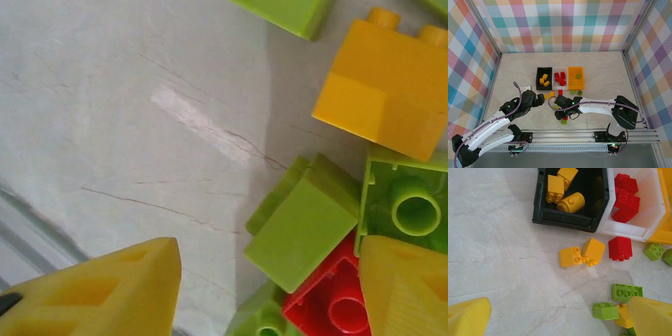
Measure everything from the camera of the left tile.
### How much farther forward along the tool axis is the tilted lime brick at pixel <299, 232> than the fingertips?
Around 0.7 cm.

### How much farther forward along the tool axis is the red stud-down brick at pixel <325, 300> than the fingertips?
Around 0.9 cm.

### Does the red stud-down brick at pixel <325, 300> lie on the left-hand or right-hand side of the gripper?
Right.

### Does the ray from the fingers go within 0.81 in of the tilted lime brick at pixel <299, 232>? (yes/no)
Yes.

